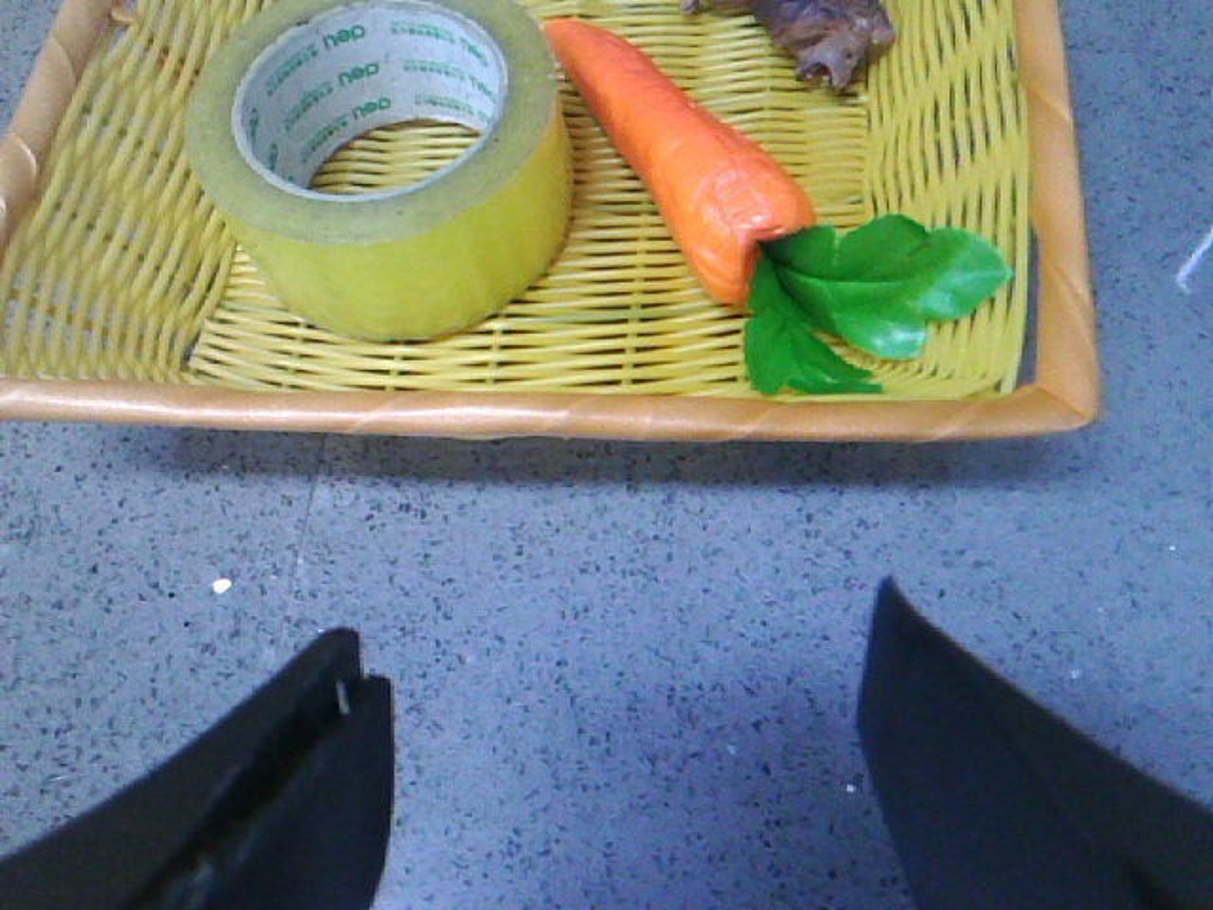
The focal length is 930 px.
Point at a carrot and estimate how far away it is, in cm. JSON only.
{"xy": [726, 198], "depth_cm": 27.2}
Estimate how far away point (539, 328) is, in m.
0.296
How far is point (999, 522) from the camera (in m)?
0.272
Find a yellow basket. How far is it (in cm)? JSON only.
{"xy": [141, 321], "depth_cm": 28.2}
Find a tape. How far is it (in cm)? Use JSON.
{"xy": [414, 260], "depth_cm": 26.1}
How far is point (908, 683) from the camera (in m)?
0.098
